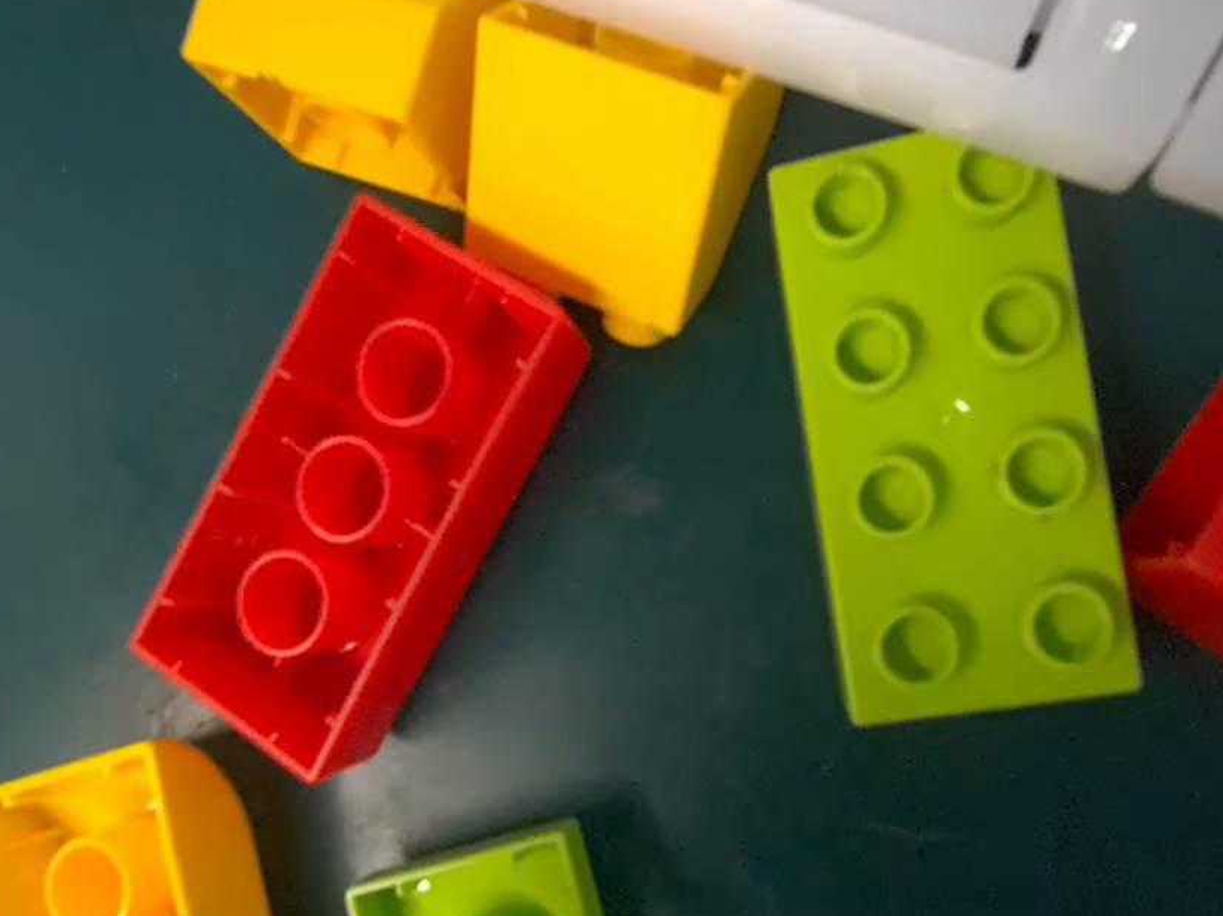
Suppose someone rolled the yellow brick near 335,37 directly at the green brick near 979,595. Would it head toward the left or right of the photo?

right

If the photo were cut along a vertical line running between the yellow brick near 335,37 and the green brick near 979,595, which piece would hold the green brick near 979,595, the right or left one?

right

